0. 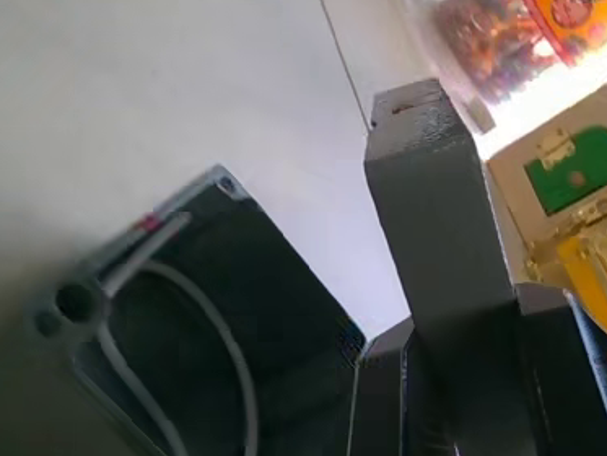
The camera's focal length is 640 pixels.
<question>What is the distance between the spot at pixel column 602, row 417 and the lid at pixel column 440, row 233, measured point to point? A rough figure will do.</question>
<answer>0.03 meters</answer>
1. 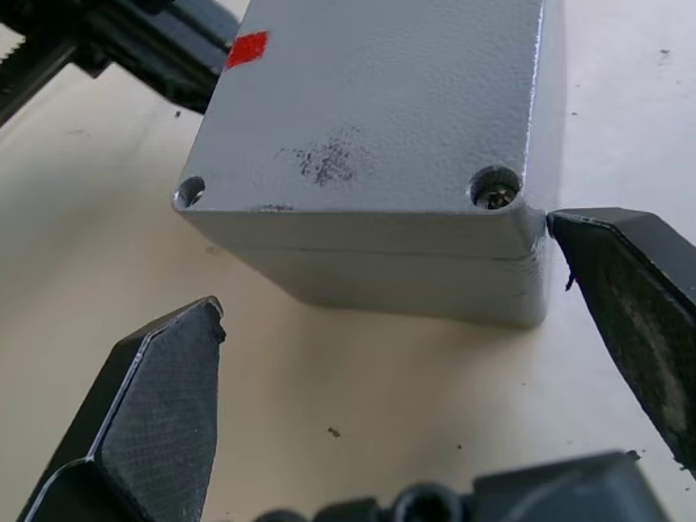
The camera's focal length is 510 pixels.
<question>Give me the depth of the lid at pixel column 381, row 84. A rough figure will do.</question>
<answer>0.10 meters</answer>
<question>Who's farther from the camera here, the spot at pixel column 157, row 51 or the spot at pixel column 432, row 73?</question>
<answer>the spot at pixel column 157, row 51</answer>
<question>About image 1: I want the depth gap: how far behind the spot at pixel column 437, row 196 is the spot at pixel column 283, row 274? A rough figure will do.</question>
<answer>0.04 meters</answer>
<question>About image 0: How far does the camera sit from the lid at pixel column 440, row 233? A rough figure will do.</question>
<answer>0.08 meters</answer>
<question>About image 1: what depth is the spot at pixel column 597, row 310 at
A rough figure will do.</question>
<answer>0.09 meters</answer>
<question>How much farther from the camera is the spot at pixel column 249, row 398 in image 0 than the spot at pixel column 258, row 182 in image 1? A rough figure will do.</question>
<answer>0.07 meters</answer>
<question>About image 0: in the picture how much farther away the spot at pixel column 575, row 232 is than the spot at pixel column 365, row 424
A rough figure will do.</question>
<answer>0.44 meters</answer>
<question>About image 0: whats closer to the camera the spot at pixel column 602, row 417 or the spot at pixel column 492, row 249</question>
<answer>the spot at pixel column 602, row 417</answer>
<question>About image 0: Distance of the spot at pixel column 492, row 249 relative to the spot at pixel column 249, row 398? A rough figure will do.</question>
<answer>0.11 meters</answer>
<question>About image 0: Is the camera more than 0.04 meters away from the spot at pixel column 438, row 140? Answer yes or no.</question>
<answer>yes</answer>
